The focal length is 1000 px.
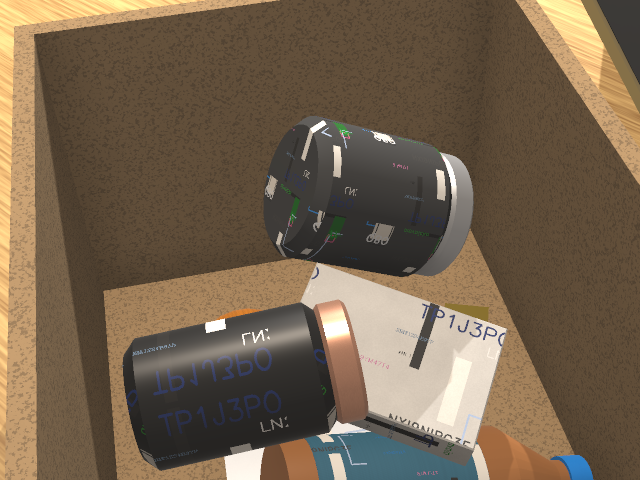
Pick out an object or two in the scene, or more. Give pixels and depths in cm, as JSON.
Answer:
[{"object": "jar", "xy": [243, 383], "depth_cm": 44.9}]

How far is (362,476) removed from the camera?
0.502m

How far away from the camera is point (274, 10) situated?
0.597 m

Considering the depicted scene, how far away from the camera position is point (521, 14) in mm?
579

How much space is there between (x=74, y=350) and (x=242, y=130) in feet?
0.659

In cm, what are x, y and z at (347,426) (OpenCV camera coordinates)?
(1.7, 11.6, 62.2)

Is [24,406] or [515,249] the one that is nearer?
[24,406]

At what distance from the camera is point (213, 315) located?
0.706 m

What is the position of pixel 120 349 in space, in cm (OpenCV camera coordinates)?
(-13.7, 7.5, 68.7)

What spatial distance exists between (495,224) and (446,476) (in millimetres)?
232

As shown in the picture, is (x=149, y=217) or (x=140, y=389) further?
(x=149, y=217)

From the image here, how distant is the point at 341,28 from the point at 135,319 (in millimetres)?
252

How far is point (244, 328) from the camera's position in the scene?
0.464 meters

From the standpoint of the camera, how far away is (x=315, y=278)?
549 mm

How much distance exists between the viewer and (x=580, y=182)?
53.5 cm

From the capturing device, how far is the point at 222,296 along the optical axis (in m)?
0.719

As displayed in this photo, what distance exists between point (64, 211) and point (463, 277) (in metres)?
0.295

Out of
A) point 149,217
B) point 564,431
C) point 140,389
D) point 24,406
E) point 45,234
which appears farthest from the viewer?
point 149,217
